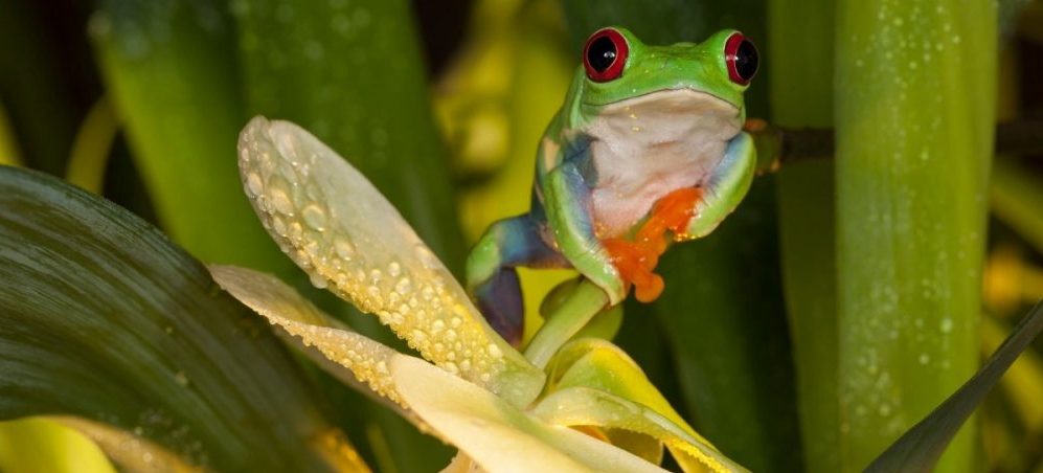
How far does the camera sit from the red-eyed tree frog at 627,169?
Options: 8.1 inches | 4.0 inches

8.1 inches

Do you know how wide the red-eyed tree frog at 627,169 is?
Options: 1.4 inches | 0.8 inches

0.8 inches

